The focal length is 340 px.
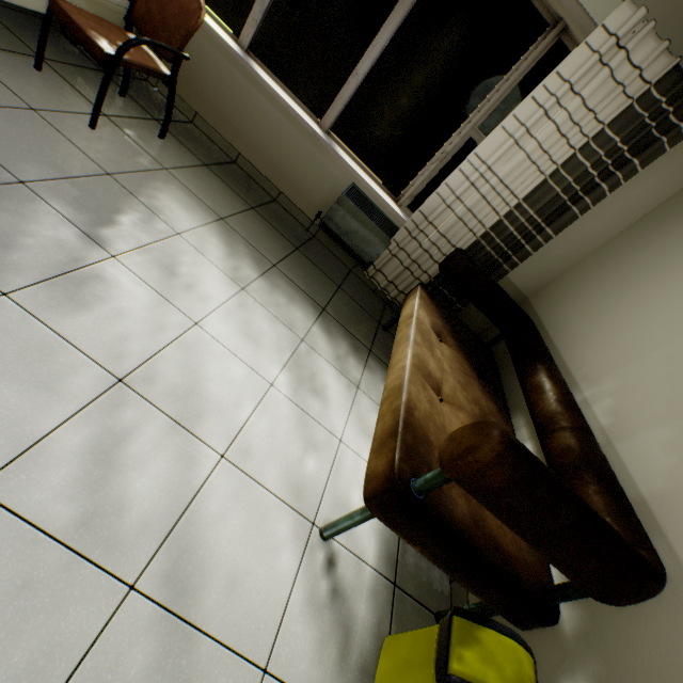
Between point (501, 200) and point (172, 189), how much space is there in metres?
2.48

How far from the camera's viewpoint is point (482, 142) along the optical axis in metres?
2.64

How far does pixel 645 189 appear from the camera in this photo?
8.66 ft

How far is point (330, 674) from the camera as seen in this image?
47.1 inches

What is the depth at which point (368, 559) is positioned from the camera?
1.58 meters

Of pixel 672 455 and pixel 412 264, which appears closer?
pixel 672 455

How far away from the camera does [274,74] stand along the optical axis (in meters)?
3.00

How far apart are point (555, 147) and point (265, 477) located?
2950 mm

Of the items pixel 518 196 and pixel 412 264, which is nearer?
pixel 518 196

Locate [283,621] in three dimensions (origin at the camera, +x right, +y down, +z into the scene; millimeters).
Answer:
(-205, 985, 1201)

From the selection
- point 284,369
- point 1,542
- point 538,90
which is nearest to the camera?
point 1,542

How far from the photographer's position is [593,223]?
283 centimetres

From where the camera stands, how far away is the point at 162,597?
1.03m

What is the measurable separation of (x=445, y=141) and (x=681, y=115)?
1.55m

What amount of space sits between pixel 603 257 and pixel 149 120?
12.4 ft

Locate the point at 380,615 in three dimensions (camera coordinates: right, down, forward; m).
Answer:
(0.17, 1.16, 1.45)

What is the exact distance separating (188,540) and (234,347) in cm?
93

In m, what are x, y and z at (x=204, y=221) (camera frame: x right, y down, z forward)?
(-0.95, -0.83, 2.35)

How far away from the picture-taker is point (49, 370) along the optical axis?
47.3 inches

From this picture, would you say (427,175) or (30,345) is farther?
(427,175)

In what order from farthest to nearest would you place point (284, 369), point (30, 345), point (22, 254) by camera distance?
point (284, 369) > point (22, 254) > point (30, 345)

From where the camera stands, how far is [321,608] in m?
1.31

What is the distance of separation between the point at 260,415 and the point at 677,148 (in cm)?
344
